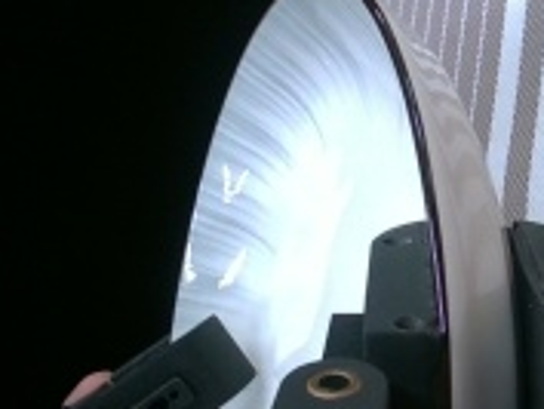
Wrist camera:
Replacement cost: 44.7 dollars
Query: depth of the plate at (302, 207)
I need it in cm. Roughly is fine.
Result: 22
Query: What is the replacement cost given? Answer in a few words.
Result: 44.7 dollars
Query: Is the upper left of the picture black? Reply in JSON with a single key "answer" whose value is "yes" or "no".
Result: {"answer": "yes"}
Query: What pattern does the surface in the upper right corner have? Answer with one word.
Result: Striped
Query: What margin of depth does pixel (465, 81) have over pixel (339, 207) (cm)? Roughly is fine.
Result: 5
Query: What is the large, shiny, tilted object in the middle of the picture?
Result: A white plate
